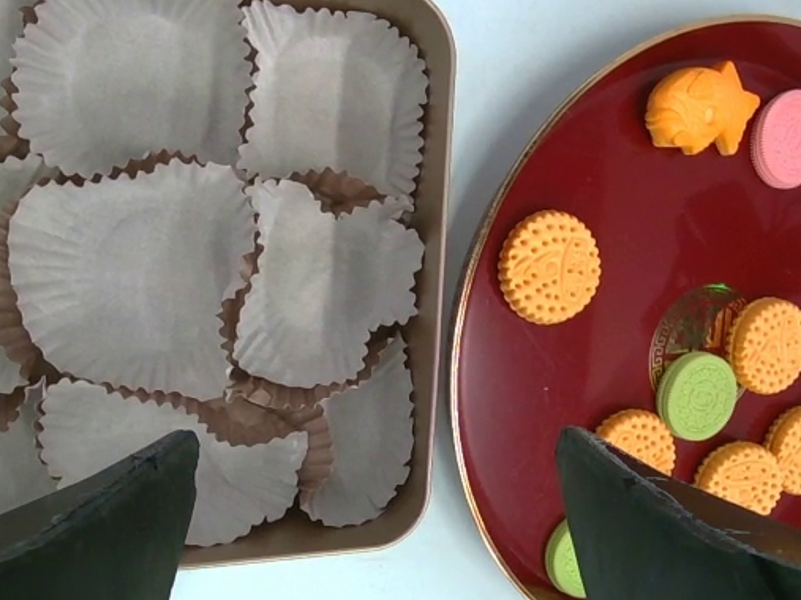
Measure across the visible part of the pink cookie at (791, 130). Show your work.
Actual span ≈ 4.5 cm
Edges: (791, 90), (791, 187)
Apparent span = 187 - 90 = 97 px
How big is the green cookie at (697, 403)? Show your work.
Actual span ≈ 4.4 cm
Edges: (697, 352), (697, 439)
Apparent span = 439 - 352 = 87 px
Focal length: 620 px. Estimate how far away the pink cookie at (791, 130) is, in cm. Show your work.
Distance from the camera = focal length * actual span / apparent span = 620 * 4.5 / 97 = 28.8 cm
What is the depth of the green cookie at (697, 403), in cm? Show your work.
Distance from the camera = focal length * actual span / apparent span = 620 * 4.4 / 87 = 31.4 cm
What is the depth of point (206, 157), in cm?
21.9
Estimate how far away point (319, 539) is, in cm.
22.2
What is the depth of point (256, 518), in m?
0.23
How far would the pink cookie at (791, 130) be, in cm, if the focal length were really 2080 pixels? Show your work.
Distance from the camera = focal length * actual span / apparent span = 2080 * 4.5 / 97 = 96.5 cm
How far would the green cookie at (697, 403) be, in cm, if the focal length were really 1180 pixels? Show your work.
Distance from the camera = focal length * actual span / apparent span = 1180 * 4.4 / 87 = 59.7 cm
